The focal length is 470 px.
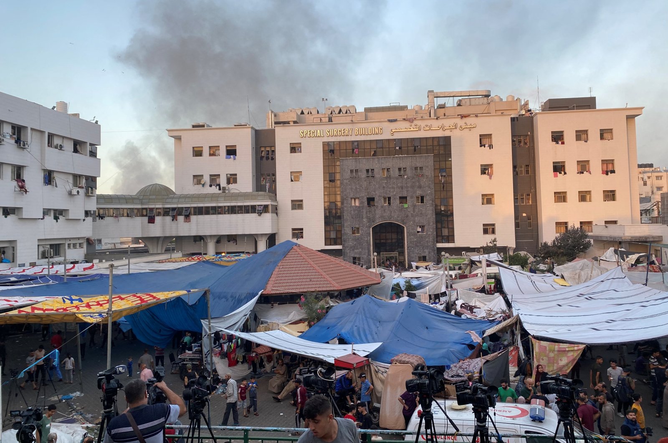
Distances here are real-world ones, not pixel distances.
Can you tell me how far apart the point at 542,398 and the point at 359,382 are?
372 centimetres

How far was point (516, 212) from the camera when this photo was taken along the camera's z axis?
4309cm

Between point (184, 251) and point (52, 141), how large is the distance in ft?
52.2

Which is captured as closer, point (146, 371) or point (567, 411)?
point (567, 411)

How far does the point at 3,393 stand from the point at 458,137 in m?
38.7

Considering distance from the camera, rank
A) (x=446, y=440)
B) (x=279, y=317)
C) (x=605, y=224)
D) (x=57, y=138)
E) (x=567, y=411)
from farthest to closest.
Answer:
(x=605, y=224) > (x=57, y=138) > (x=279, y=317) > (x=446, y=440) > (x=567, y=411)

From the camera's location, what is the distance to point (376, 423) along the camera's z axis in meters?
9.34

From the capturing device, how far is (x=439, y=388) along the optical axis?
14.0 ft

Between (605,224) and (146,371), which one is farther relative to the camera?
(605,224)

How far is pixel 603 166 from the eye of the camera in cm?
4228

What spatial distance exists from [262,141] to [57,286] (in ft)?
103

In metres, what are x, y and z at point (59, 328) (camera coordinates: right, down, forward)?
(-11.44, 4.46, 19.53)

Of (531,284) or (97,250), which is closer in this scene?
(531,284)

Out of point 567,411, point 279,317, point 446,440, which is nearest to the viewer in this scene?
point 567,411

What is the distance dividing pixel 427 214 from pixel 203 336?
1201 inches

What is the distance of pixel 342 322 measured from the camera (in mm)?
13273

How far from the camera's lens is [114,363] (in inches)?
575

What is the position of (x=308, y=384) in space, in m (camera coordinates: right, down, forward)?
(-0.24, 1.55, 4.45)

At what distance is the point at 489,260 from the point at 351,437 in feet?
81.9

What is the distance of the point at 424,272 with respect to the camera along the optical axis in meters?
26.0

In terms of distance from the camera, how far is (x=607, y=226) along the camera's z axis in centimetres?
3525

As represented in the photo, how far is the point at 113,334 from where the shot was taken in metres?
18.1

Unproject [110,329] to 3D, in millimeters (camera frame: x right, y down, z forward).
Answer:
(-5011, 2424, 10484)
